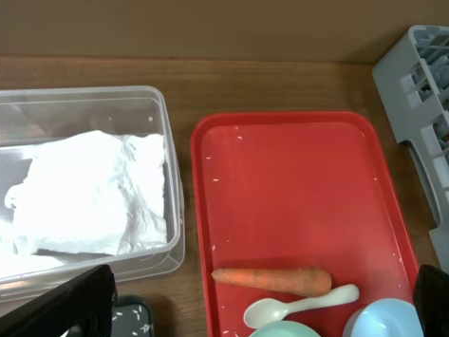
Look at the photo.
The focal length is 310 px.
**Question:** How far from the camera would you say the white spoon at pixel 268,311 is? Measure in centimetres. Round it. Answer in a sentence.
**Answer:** The z-distance from the camera to the white spoon at pixel 268,311 is 37 cm.

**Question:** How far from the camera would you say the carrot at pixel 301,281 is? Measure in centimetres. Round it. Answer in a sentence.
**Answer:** The z-distance from the camera to the carrot at pixel 301,281 is 37 cm.

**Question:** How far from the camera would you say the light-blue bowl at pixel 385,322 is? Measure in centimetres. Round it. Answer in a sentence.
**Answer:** The z-distance from the camera to the light-blue bowl at pixel 385,322 is 40 cm.

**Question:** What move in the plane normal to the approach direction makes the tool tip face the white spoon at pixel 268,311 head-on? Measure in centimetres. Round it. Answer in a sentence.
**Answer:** The in-plane displacement between the gripper axis and the white spoon at pixel 268,311 amounts to 0 cm right and 24 cm down.

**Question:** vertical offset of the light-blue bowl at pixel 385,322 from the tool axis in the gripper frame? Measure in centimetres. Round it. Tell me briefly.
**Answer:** You'd move 28 cm down.

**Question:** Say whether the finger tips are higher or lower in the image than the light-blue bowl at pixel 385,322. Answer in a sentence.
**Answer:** In the image, the finger tips appear higher than the light-blue bowl at pixel 385,322.

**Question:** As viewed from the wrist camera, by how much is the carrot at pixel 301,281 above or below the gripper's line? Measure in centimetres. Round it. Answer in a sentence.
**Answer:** In the wrist camera image, the vertical offset of the carrot at pixel 301,281 from the gripper's pointing line is 21 cm down.

